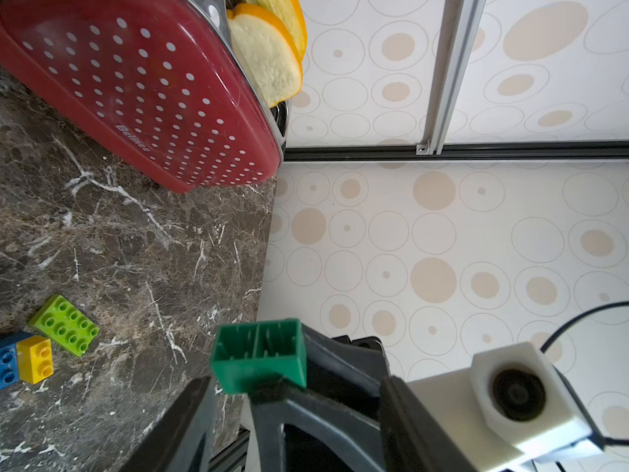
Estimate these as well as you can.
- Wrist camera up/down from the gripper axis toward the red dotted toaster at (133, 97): up
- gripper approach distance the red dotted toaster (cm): 21.5
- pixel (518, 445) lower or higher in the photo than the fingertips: lower
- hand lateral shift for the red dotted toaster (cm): 14.2 to the left
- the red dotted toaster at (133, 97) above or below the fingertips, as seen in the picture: above
